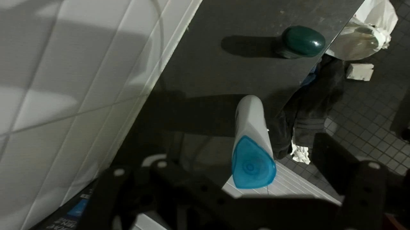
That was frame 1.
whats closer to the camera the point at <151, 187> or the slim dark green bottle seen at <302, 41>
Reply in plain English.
Of the point at <151, 187> and the slim dark green bottle seen at <302, 41>, nearest the camera position is the point at <151, 187>.

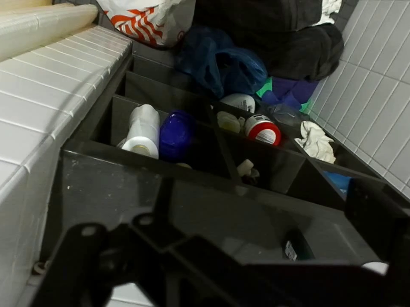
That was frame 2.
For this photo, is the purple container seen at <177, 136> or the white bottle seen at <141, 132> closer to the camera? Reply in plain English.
When the purple container seen at <177, 136> and the white bottle seen at <141, 132> are compared by distance to the camera, the closer is the white bottle.

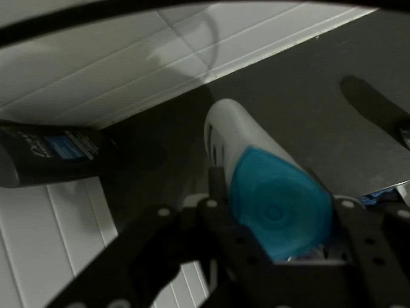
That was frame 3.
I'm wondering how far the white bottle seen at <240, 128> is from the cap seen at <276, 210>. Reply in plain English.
The 3D distance between the cap seen at <276, 210> and the white bottle seen at <240, 128> comes to 68mm.

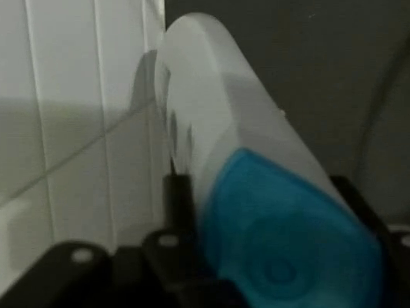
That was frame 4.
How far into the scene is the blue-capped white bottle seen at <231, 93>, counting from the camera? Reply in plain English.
The blue-capped white bottle seen at <231, 93> appears at a camera distance of 195mm.

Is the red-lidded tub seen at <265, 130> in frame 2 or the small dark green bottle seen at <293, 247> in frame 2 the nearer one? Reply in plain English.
Looking at the red-lidded tub seen at <265, 130> in frame 2 and the small dark green bottle seen at <293, 247> in frame 2, what sits nearer the lens is the small dark green bottle.

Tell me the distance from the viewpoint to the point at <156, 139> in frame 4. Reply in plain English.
The camera sees the point at <156, 139> in frame 4 at a depth of 497mm.

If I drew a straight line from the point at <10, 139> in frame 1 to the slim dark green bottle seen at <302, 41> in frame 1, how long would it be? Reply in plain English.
The slim dark green bottle seen at <302, 41> in frame 1 lies at a distance from the point at <10, 139> in frame 1 of about 285mm.

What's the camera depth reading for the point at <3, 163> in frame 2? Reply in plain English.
The point at <3, 163> in frame 2 is at a depth of 283mm.

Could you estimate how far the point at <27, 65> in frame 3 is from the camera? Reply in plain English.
From where the picture was taken, the point at <27, 65> in frame 3 is about 246mm away.

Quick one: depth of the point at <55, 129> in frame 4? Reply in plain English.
The point at <55, 129> in frame 4 has a depth from the camera of 339mm.

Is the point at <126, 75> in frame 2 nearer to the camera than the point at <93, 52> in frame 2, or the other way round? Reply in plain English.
Out of the point at <93, 52> in frame 2 and the point at <126, 75> in frame 2, closest to the camera is the point at <93, 52> in frame 2.

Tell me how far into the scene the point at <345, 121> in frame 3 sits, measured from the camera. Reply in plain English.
The camera is separated from the point at <345, 121> in frame 3 by 406mm.

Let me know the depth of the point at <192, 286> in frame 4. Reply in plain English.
From the lens, the point at <192, 286> in frame 4 is about 102mm away.

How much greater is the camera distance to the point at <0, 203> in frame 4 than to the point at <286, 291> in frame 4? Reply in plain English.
Relative to the camera, the point at <0, 203> in frame 4 is deeper than the point at <286, 291> in frame 4 by 160mm.

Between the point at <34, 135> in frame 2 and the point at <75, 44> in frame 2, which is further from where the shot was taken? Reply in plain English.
For the point at <75, 44> in frame 2 versus the point at <34, 135> in frame 2, the deeper object is the point at <75, 44> in frame 2.

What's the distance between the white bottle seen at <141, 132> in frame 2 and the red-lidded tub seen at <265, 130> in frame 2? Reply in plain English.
The direct distance between the white bottle seen at <141, 132> in frame 2 and the red-lidded tub seen at <265, 130> in frame 2 works out to 472mm.

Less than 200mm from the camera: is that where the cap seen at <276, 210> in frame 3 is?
yes

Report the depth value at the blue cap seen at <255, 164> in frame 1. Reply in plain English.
The blue cap seen at <255, 164> in frame 1 is at a depth of 201mm.

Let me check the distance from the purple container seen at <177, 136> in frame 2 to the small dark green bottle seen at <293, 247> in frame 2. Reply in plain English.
Straight-line distance, the purple container seen at <177, 136> in frame 2 to the small dark green bottle seen at <293, 247> in frame 2: 343mm.

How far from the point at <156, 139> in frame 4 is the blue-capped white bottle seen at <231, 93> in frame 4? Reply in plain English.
The actual distance between the blue-capped white bottle seen at <231, 93> in frame 4 and the point at <156, 139> in frame 4 is close to 307mm.

